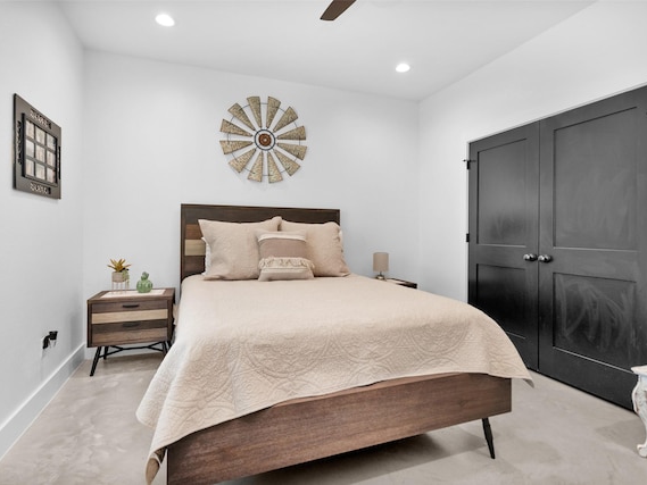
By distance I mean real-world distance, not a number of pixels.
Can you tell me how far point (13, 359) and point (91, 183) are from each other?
1790 mm

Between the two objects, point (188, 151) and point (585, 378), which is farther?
point (188, 151)

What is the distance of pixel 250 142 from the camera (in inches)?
147

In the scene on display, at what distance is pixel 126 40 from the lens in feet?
10.1

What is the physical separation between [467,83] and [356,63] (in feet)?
3.79

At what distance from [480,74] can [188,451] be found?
378 centimetres

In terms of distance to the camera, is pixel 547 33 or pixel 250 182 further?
pixel 250 182

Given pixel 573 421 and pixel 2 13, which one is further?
pixel 573 421

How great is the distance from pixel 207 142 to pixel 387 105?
2073 mm

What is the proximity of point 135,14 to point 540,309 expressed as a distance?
378 centimetres

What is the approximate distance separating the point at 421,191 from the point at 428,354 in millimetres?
2992

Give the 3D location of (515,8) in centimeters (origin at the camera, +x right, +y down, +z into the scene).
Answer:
(134, -163, 260)

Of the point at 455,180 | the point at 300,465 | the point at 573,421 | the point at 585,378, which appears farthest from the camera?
the point at 455,180

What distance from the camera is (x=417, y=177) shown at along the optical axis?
4443 millimetres

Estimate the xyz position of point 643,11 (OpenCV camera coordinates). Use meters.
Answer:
(1.95, -1.41, 2.27)

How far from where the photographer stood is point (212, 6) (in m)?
2.60

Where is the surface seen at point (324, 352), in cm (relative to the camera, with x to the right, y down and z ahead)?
(0, 45, 153)

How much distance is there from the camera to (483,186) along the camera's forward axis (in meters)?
3.52

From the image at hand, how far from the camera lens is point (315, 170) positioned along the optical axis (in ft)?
13.1

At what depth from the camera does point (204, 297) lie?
2161 mm

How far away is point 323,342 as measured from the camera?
5.04 feet

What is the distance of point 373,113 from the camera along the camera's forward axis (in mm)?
4231

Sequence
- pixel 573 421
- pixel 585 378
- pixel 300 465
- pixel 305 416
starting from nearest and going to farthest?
pixel 305 416, pixel 300 465, pixel 573 421, pixel 585 378
